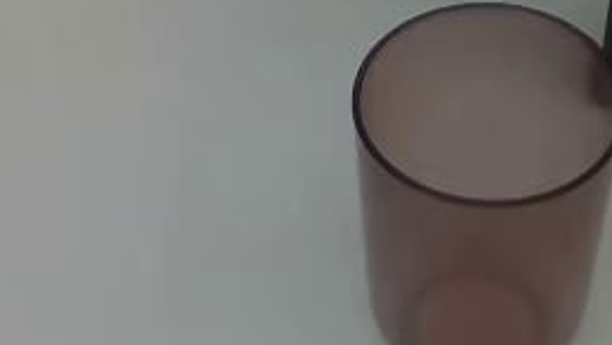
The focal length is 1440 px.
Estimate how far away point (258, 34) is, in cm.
50.3
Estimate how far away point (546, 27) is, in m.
0.375
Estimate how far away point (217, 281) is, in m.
0.438
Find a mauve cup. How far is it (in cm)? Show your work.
Position in the image: (489, 108)
Endpoints: (363, 196), (606, 196)
Size in pixels = 606 - 363 = 243 px
True size ≈ 6.1 cm
Depth = focal length * true size / size in pixels = 1440 * 6.1 / 243 = 36.1 cm
